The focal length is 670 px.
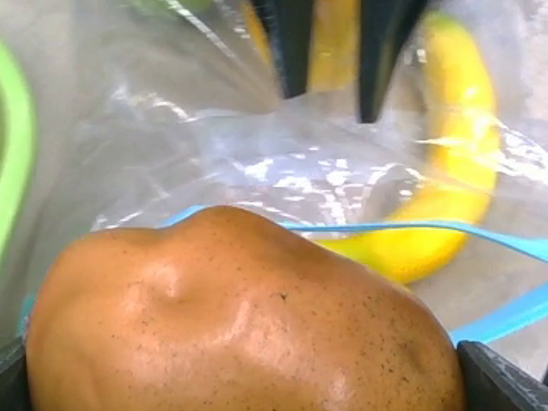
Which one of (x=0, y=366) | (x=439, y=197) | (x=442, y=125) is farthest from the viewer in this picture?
(x=442, y=125)

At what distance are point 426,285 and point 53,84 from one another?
198 millimetres

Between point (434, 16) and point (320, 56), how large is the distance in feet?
0.283

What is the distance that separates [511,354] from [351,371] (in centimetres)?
21.6

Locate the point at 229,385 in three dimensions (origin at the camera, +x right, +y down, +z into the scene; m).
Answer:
(-0.007, 0.029, 0.105)

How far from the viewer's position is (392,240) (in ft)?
0.950

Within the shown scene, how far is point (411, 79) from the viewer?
354mm

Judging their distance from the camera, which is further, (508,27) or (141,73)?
(508,27)

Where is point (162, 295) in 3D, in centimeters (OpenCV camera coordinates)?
(-1.9, 1.6, 11.5)

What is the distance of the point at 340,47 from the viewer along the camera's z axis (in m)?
0.310

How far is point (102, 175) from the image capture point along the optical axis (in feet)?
0.987

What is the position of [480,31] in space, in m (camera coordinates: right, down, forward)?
(0.118, -0.098, 0.381)

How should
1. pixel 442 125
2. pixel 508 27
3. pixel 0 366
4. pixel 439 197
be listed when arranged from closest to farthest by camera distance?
pixel 0 366
pixel 439 197
pixel 442 125
pixel 508 27

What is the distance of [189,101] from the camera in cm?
32.5

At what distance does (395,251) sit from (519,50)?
0.545ft

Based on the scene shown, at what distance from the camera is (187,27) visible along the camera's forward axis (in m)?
0.343

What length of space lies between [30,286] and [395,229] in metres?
0.157

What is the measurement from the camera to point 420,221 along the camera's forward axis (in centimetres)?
29.0

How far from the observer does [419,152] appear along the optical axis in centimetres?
33.2

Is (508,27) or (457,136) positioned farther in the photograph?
(508,27)

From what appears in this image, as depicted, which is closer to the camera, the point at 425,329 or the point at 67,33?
the point at 425,329

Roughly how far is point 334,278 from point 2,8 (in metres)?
0.276

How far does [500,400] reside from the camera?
0.110m
